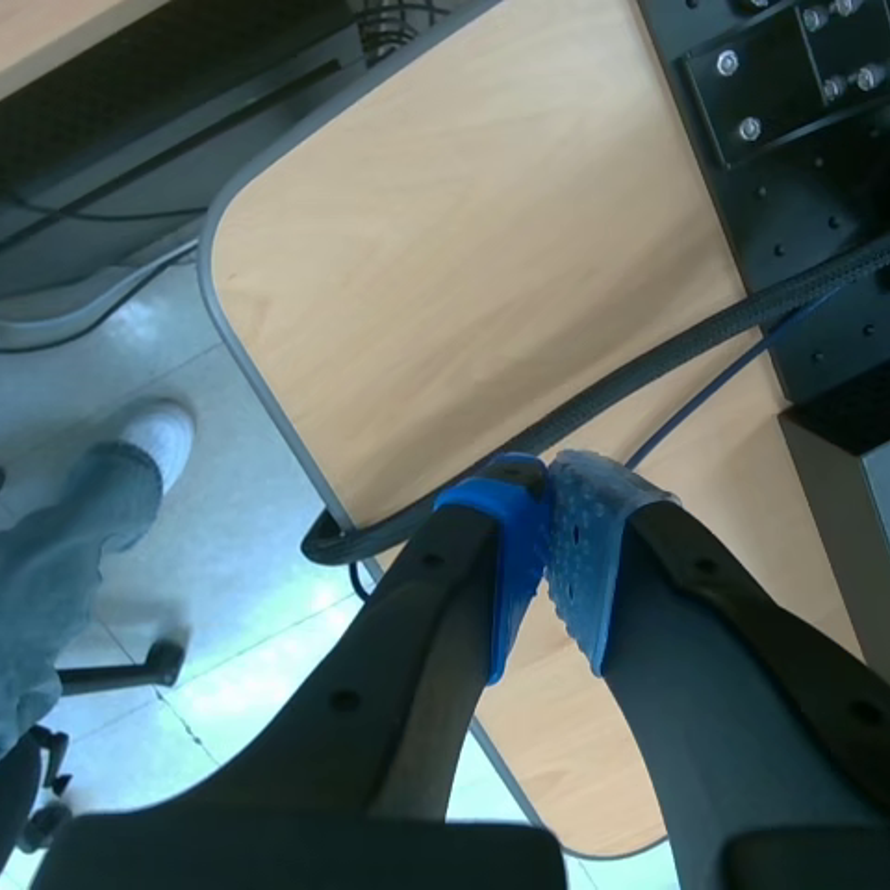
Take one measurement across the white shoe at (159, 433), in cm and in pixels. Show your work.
Physical span ≈ 10.1 cm
Edges: (139, 408), (184, 462)
Span in pixels = √((184 − 139)² + (462 − 408)²) = 70 px
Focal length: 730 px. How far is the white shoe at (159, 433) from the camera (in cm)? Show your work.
Distance from the camera = focal length × physical span / span in pixels = 730 × 10.1 / 70 = 105.3 cm
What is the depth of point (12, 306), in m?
0.993
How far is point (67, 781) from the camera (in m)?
1.198
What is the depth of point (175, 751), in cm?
123.6
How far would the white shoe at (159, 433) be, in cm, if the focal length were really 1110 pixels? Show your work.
Distance from the camera = focal length × physical span / span in pixels = 1110 × 10.1 / 70 = 160.2 cm
